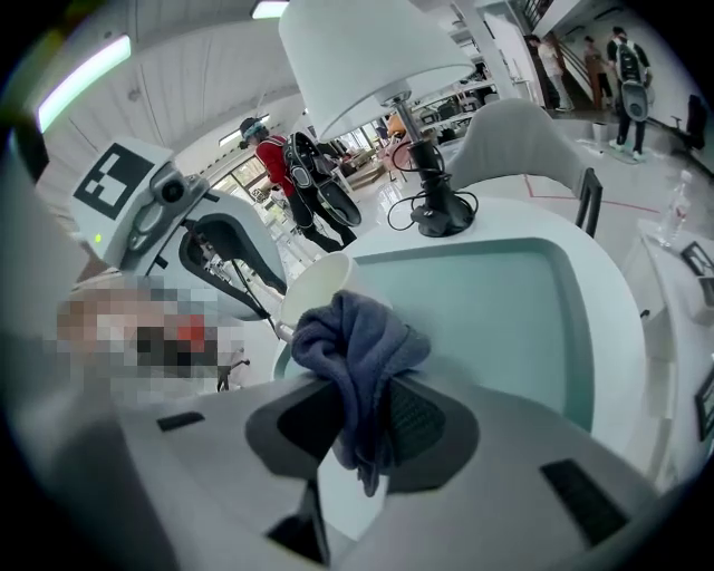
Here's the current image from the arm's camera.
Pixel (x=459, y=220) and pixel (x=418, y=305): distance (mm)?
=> 143
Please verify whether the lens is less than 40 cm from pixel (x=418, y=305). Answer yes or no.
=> yes
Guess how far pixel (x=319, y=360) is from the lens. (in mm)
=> 90
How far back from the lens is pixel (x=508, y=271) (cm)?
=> 14.9
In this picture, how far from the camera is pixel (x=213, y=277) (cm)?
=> 10.1
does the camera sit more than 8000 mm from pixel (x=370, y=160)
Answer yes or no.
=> no
